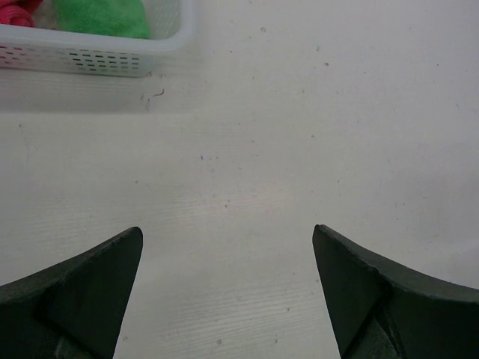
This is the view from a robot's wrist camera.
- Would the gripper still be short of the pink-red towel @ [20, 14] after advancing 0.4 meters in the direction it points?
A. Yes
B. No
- B
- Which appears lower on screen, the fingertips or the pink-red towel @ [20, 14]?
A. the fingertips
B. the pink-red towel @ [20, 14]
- A
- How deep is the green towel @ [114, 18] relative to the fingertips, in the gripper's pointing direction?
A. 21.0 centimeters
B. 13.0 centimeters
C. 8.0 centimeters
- A
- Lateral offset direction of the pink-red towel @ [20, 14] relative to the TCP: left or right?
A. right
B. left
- B
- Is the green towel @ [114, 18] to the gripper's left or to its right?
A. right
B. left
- B
